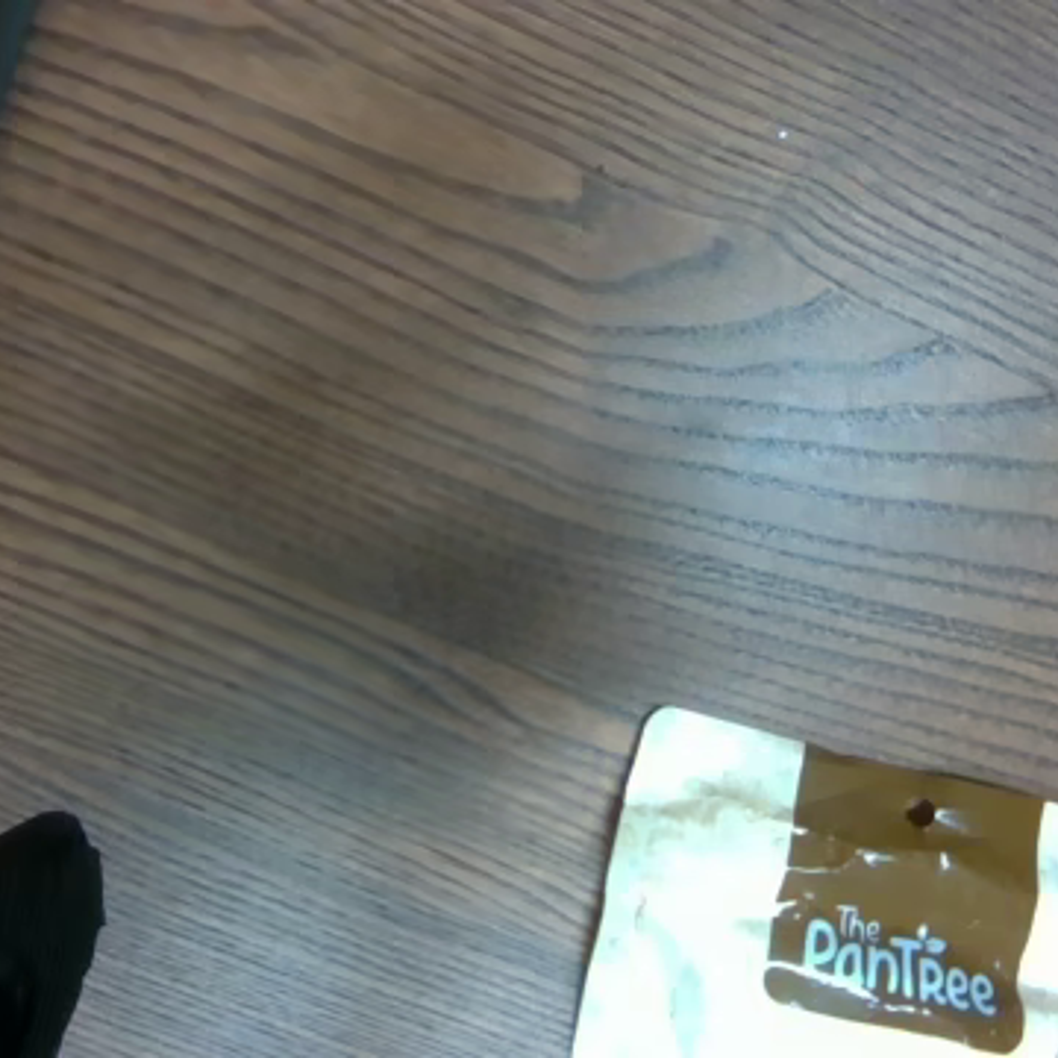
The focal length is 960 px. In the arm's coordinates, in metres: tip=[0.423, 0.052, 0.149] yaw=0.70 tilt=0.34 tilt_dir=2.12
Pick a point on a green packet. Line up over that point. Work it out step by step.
Green packet: pixel (853, 897)
Where the gripper would land: (552, 588)
Error right in the picture ~ 0.083 m
Error up in the picture ~ -0.087 m
Picture right, in the arm's axes = (cos(yaw), sin(yaw)) = (cos(0.70), sin(0.70)) = (0.765, 0.644)
Picture up, in the arm's axes = (-sin(yaw), cos(yaw)) = (-0.644, 0.765)
Move = error right * picture right + error up * picture up = 0.083 * (0.765, 0.644) + (-0.087) * (-0.644, 0.765) = (0.120, -0.013) m
Goal = tip + move = (0.423, 0.052) + (0.120, -0.013) = (0.543, 0.039) m
Length of the move = sqrt(0.120**2 + (-0.013)**2) = 0.121 m
Lined up before the move (within 0.02 m)? 0.121 >= 0.02, so no
